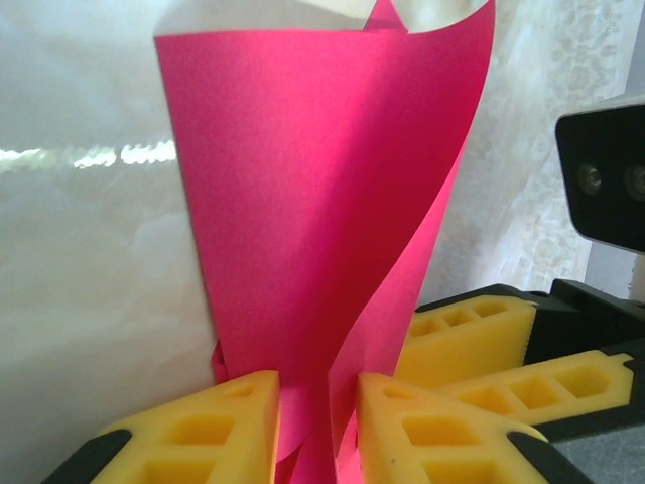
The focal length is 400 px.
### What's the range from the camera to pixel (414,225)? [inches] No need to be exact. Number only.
4

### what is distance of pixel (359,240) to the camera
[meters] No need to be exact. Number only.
0.10

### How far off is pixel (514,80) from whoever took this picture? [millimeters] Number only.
176

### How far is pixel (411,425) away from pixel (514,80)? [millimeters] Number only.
166

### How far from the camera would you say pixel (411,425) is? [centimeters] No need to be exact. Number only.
7

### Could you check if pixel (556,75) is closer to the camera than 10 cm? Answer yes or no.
No.

